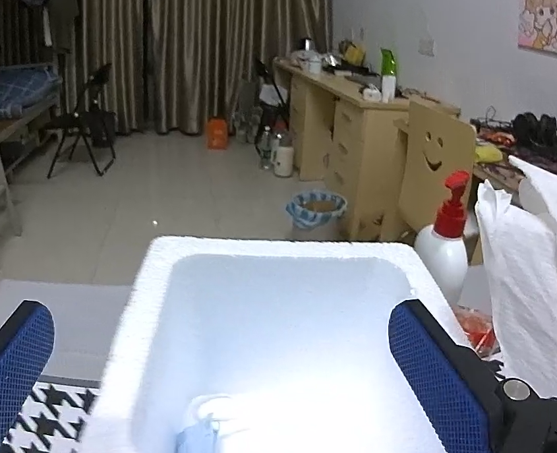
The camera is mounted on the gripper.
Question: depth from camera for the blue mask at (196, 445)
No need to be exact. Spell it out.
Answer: Twenty-two centimetres

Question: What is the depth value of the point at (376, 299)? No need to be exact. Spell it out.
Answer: Twenty-six centimetres

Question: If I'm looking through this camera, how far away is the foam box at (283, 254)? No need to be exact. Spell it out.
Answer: Twenty-five centimetres

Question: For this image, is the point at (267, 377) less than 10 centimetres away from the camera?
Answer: Nope

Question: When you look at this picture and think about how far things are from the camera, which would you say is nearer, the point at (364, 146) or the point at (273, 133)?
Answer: The point at (364, 146)

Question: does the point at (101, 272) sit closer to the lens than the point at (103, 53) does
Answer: Yep

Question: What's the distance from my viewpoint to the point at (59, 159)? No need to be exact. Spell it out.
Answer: Two hundred seventy-seven centimetres

